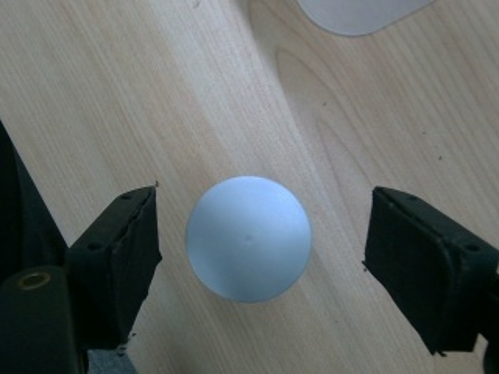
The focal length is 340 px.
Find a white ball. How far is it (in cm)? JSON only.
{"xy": [248, 232], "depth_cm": 10.6}
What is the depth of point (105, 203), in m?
0.160
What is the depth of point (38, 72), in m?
0.162
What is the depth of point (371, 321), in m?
0.159
